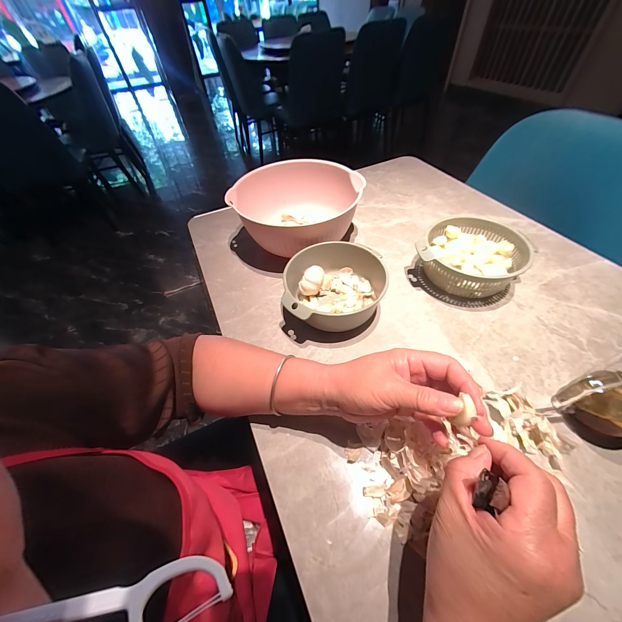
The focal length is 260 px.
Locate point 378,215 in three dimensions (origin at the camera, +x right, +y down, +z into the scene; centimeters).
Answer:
(16.2, -22.8, 63.3)

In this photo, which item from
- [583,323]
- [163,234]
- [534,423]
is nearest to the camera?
[534,423]

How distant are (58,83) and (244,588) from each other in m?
2.967

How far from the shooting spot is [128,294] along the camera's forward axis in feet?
4.848

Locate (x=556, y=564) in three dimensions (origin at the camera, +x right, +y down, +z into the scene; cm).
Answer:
(13.5, 13.9, 14.5)

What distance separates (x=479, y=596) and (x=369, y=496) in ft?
0.479

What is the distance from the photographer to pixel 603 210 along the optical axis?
0.565 m

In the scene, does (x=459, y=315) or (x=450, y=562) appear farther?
(x=459, y=315)

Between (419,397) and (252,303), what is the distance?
0.336 meters

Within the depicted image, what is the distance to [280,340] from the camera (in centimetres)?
43.0

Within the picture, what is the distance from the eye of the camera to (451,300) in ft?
1.504

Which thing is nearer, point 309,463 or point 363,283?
point 309,463

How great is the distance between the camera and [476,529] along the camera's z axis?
0.170 meters

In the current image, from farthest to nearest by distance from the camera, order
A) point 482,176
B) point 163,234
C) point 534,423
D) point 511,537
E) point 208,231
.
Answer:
1. point 163,234
2. point 482,176
3. point 208,231
4. point 534,423
5. point 511,537

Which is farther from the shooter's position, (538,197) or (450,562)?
(538,197)

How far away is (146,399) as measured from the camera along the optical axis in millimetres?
288

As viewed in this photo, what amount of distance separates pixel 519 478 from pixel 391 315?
0.294 metres

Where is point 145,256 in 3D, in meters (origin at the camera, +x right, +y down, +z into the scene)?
(-1.072, -0.356, 1.711)

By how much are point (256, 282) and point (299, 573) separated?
41.7 cm

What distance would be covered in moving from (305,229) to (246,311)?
0.177 meters

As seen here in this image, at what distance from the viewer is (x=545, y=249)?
0.515 metres

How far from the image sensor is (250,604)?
0.356 metres

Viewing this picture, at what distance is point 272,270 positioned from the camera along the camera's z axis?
21.00 inches
